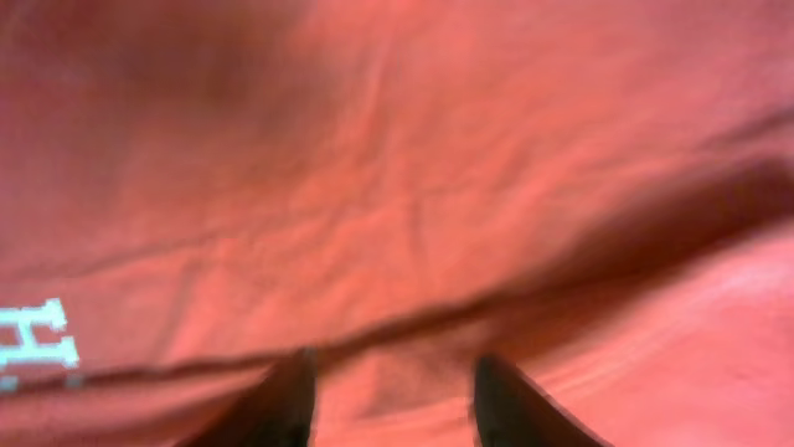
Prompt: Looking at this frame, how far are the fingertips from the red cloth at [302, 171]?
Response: 11.4cm

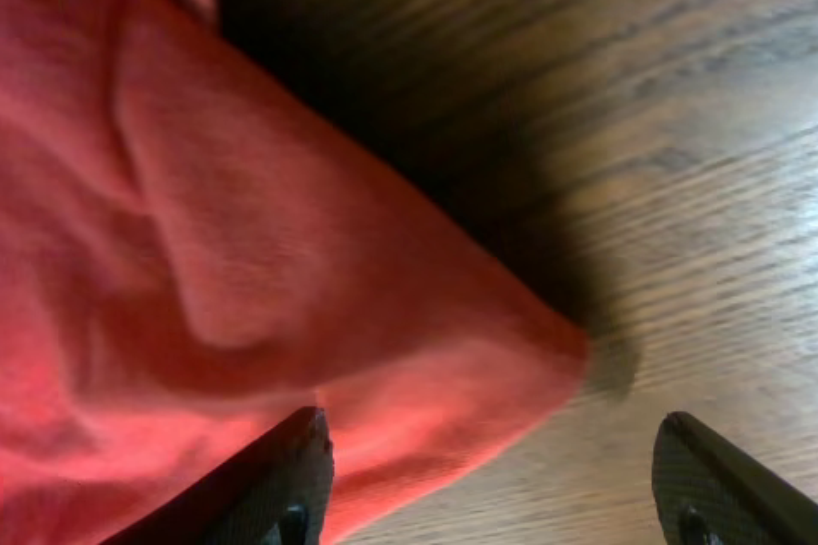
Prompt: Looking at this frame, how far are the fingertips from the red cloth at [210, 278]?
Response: 5.4cm

